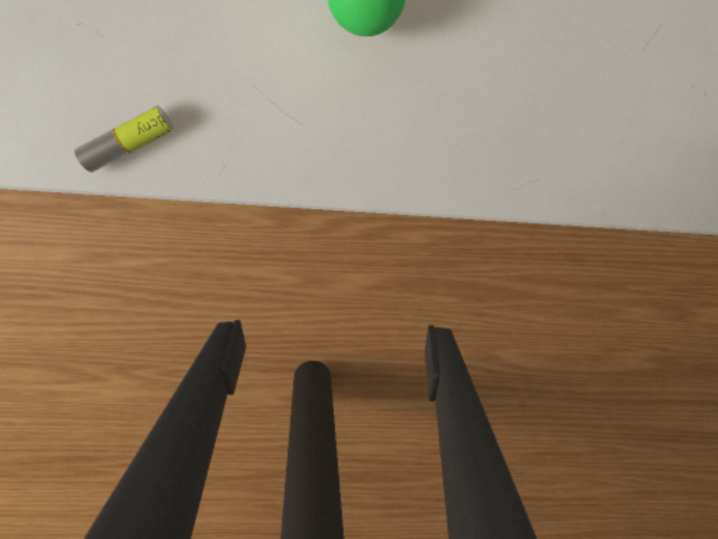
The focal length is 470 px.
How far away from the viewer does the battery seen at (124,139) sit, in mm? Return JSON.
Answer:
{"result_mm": 247}
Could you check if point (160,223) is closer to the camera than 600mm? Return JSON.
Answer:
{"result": false}
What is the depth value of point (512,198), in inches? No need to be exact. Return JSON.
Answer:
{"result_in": 11}
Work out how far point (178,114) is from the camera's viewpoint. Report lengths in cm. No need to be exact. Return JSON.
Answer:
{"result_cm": 26}
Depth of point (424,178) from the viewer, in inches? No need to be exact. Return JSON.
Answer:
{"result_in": 11}
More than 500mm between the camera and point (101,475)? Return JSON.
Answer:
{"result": true}
